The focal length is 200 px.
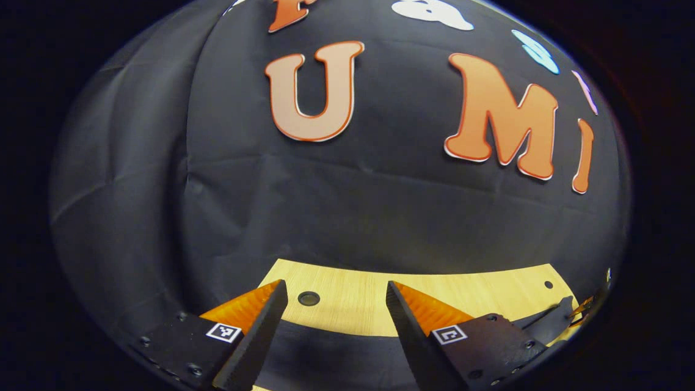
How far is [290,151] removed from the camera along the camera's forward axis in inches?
19.41

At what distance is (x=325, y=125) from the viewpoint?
43.7cm

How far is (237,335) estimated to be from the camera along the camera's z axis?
2.22 inches

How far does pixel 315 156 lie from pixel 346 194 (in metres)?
0.14

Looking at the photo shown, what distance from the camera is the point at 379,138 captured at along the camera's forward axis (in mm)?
420

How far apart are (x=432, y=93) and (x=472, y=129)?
4.98 inches

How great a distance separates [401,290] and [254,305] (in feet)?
0.35

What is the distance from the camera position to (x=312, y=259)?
24.56 inches

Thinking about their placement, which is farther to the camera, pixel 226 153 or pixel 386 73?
pixel 226 153

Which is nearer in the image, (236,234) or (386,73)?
(386,73)

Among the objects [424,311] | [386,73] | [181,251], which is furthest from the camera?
[181,251]

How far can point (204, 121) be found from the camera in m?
0.43

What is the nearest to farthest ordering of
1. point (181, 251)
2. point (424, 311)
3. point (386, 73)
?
point (424, 311) → point (386, 73) → point (181, 251)

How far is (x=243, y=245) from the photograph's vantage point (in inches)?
23.99

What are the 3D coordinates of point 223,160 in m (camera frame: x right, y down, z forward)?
(-0.372, -0.124, 0.495)

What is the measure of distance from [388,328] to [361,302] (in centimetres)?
11.5

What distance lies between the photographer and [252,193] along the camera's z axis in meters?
0.55

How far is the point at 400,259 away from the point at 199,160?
720mm

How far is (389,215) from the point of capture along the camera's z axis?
496 mm

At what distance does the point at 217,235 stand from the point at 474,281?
0.91 m

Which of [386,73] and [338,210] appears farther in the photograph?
[338,210]

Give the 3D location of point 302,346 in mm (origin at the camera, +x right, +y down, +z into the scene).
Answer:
(-88, 349, 278)

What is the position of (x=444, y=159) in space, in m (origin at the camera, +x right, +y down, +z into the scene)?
(0.224, -0.097, 0.404)
